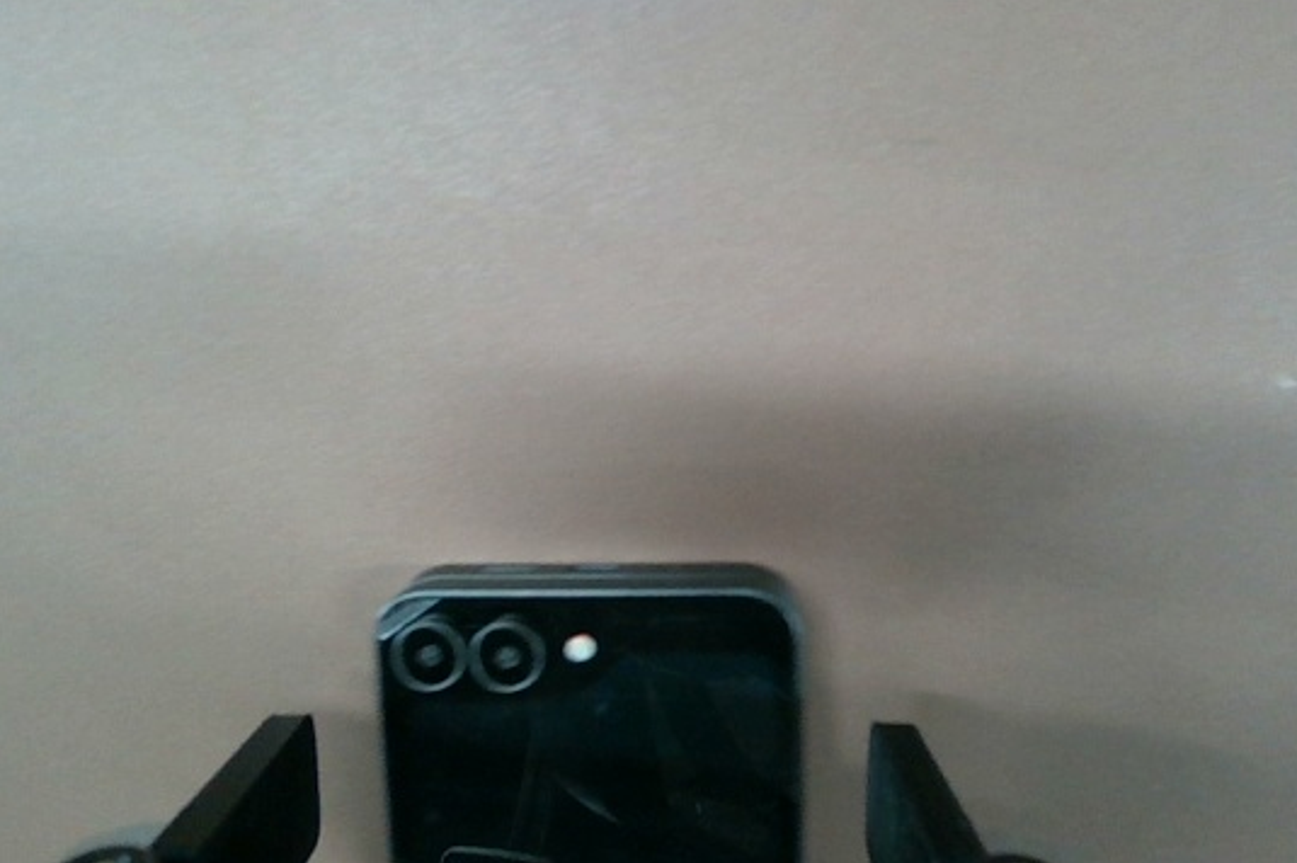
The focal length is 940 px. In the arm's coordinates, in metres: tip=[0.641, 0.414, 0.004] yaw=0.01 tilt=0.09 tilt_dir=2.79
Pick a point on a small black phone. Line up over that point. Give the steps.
Small black phone: pixel (595, 721)
Spot straight below the gripper: (601, 745)
Offset right in the image ≈ 0.000 m
Offset up in the image ≈ 0.007 m
Image right, in the arm's axes = (cos(yaw), sin(yaw)) = (cos(0.01), sin(0.01)) = (1.000, 0.010)
Image up, in the arm's axes = (-sin(yaw), cos(yaw)) = (-0.010, 1.000)
Move = offset right × image right + offset up × image up = 0.000 × (1.000, 0.010) + 0.007 × (-0.010, 1.000) = (0.000, 0.007) m
Target = tip + move = (0.641, 0.414) + (0.000, 0.007) = (0.641, 0.421) m
Distance to move = √(0.000² + 0.007²) = 0.007 m
Lined up already (within 0.02 m)? 0.007 < 0.02, so yes
